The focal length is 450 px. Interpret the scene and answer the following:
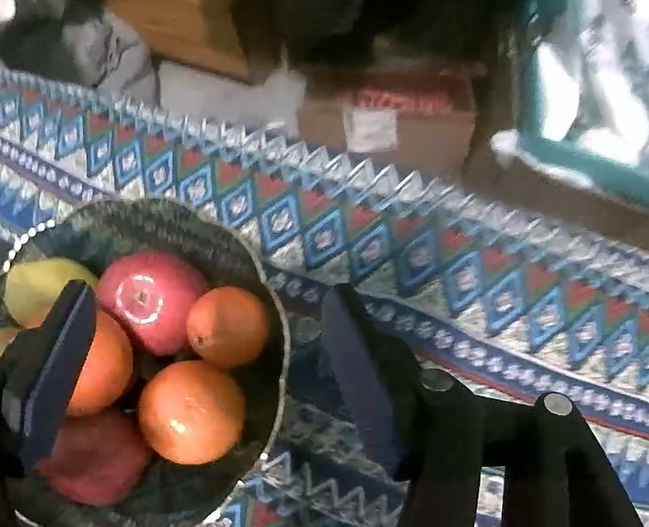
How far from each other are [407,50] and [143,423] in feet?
2.293

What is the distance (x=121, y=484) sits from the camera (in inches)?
8.77

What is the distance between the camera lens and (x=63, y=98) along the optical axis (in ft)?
1.203

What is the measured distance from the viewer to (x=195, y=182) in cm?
33.5

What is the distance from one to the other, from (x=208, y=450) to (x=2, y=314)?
7.42 inches

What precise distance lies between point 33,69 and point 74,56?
0.092 meters

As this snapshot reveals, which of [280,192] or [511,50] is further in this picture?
[511,50]

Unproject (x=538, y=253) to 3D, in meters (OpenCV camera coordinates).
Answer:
(0.152, 0.000, 0.289)

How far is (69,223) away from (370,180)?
0.228 meters

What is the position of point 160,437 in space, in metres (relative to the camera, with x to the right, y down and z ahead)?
(-0.086, 0.103, 0.231)

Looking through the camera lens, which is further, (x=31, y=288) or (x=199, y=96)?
(x=199, y=96)

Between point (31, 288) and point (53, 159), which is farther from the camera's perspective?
point (53, 159)

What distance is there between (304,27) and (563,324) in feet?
1.282

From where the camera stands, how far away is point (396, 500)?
24.5 centimetres

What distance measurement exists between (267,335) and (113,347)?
87 mm

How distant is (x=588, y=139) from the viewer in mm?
412

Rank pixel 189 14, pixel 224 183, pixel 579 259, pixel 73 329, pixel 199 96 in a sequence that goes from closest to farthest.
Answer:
pixel 73 329 → pixel 579 259 → pixel 224 183 → pixel 189 14 → pixel 199 96

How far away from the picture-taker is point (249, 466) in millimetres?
220

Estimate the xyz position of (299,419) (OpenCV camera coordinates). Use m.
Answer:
(-0.011, 0.097, 0.265)

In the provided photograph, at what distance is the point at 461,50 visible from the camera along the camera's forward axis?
0.661m

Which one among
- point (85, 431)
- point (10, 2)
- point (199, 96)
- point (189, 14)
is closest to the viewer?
point (85, 431)

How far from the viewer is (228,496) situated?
21.3cm

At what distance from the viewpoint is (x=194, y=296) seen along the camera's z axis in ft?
0.882
